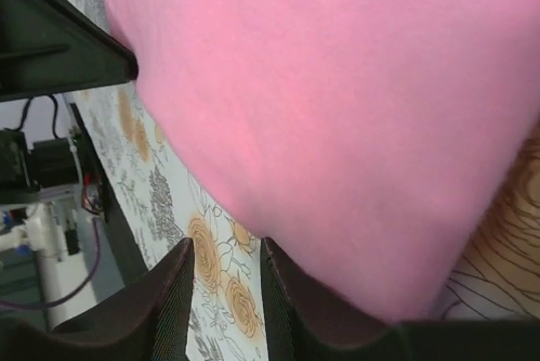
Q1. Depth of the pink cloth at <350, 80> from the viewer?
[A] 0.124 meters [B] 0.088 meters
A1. [B]

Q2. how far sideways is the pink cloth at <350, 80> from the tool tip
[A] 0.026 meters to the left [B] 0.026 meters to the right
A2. [B]

